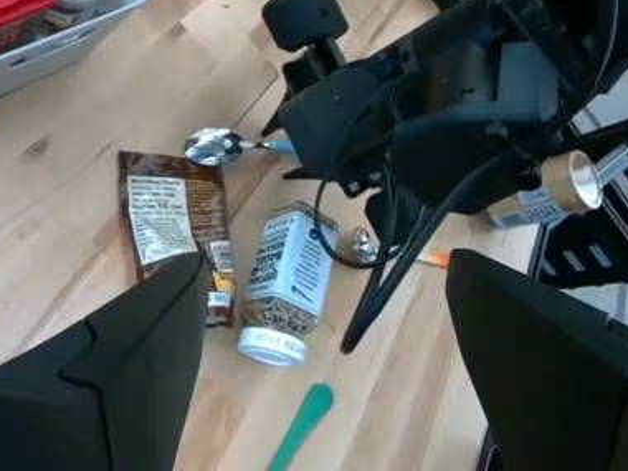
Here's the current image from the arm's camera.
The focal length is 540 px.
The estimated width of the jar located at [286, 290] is 2.2 inches.
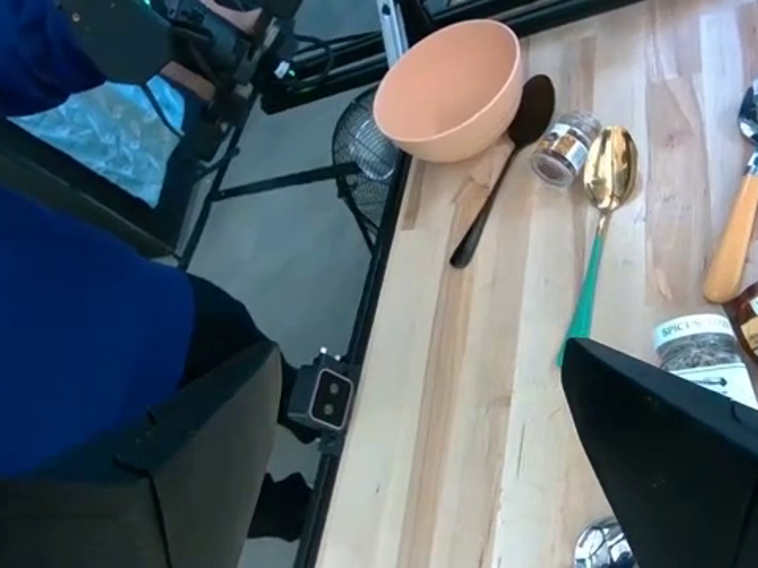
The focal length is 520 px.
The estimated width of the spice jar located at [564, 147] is 1.5 inches.
